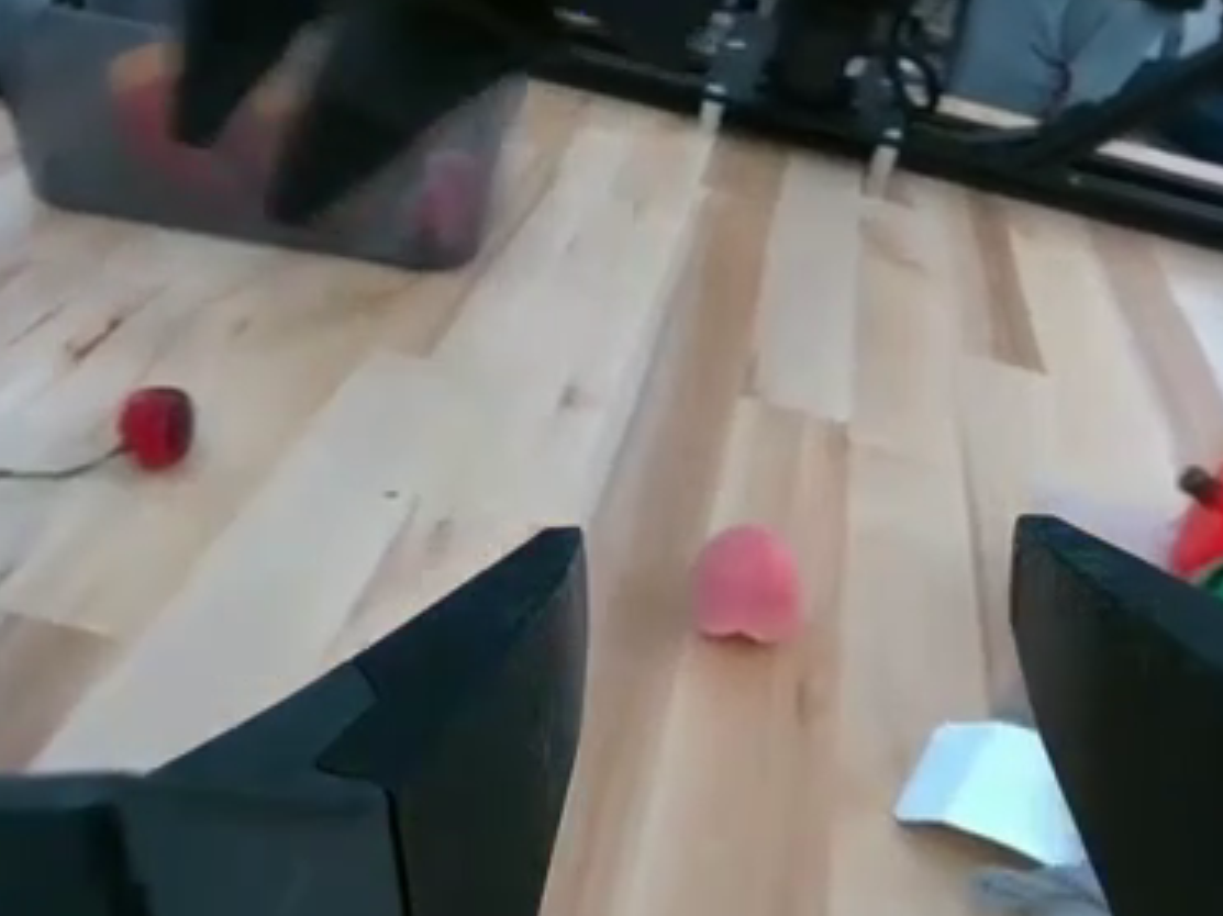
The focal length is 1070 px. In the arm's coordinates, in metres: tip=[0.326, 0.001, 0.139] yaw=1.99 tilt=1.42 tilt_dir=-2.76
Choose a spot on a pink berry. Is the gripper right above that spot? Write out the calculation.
Pink berry: pixel (749, 581)
Going straight down, the gripper lands: below the picture
Error right in the picture ≈ 0.031 m
Error up in the picture ≈ 0.143 m
Picture right, in the arm's axes = (cos(yaw), sin(yaw)) = (cos(1.99), sin(1.99)) = (-0.407, 0.913)
Picture up, in the arm's axes = (-sin(yaw), cos(yaw)) = (-0.913, -0.407)
Move = error right × picture right + error up × picture up = 0.031 × (-0.407, 0.913) + 0.143 × (-0.913, -0.407) = (-0.143, -0.030) m
Target = tip + move = (0.326, 0.001) + (-0.143, -0.030) = (0.183, -0.029) m
Distance to move = √((-0.143)² + (-0.030)²) = 0.146 m
Lined up (within 0.02 m)? 0.146 ≥ 0.02, so no
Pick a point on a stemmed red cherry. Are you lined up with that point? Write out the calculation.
Stemmed red cherry: pixel (153, 426)
Going straight down, the gripper lands: below the picture
Error right in the picture ≈ -0.141 m
Error up in the picture ≈ 0.171 m
Picture right, in the arm's axes = (cos(yaw), sin(yaw)) = (cos(1.99), sin(1.99)) = (-0.407, 0.913)
Picture up, in the arm's axes = (-sin(yaw), cos(yaw)) = (-0.913, -0.407)
Move = error right × picture right + error up × picture up = -0.141 × (-0.407, 0.913) + 0.171 × (-0.913, -0.407) = (-0.099, -0.198) m
Target = tip + move = (0.326, 0.001) + (-0.099, -0.198) = (0.227, -0.197) m
Distance to move = √((-0.099)² + (-0.198)²) = 0.221 m
Lined up (within 0.02 m)? 0.221 ≥ 0.02, so no
